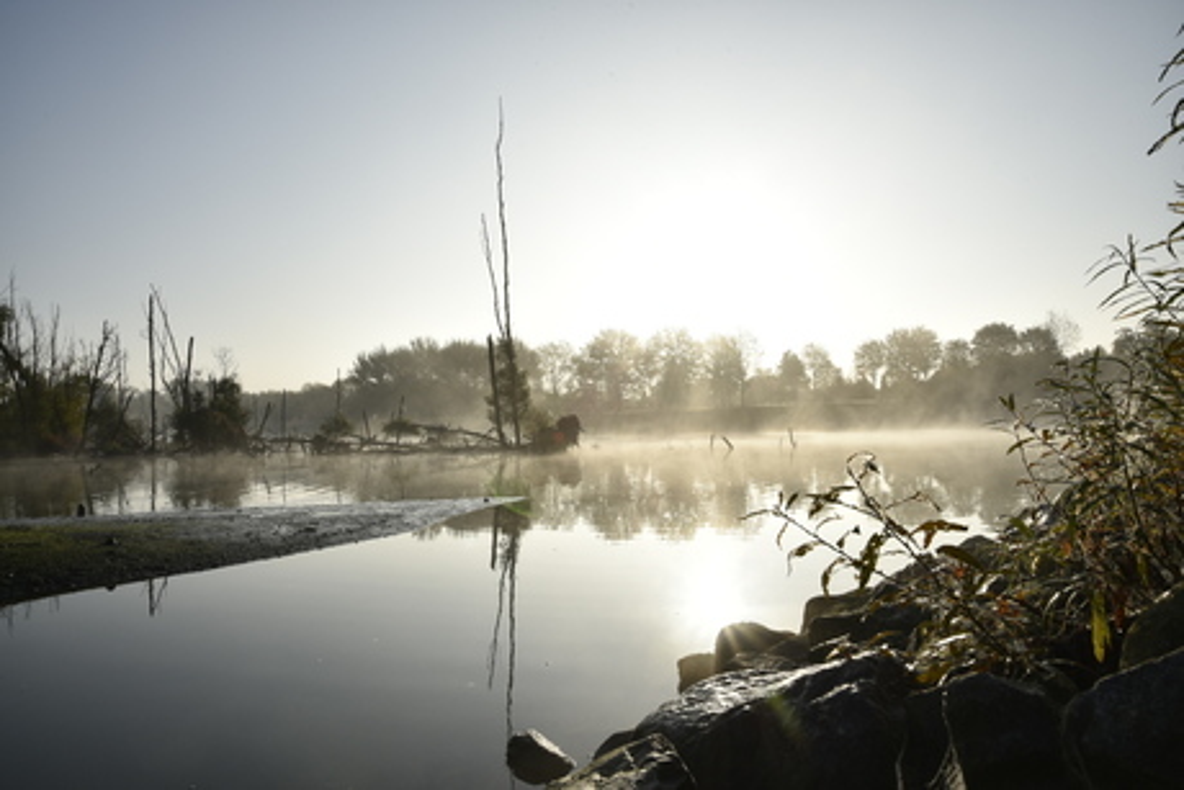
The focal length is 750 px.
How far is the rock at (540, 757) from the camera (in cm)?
388.3
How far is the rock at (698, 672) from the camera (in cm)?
520.3
